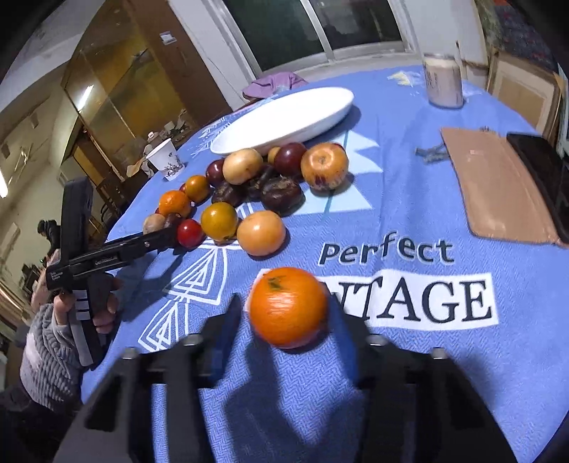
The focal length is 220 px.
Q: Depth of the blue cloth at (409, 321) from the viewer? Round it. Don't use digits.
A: four inches
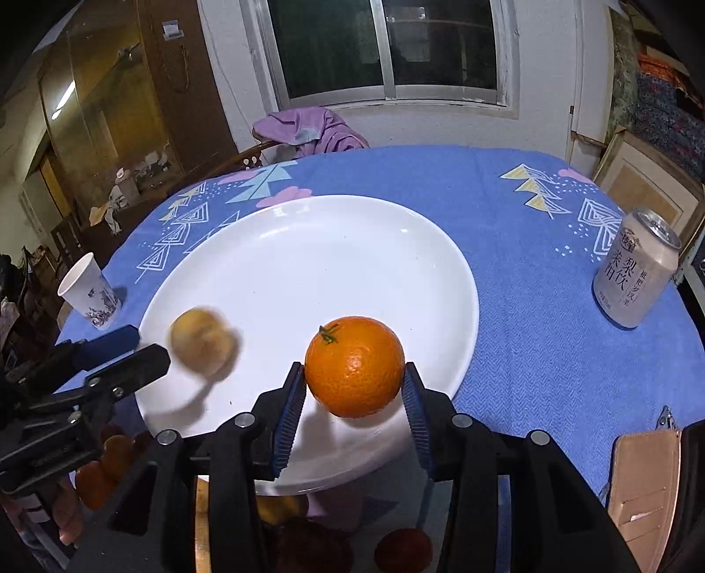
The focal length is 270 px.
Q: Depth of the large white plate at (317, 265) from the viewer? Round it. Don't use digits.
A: nine inches
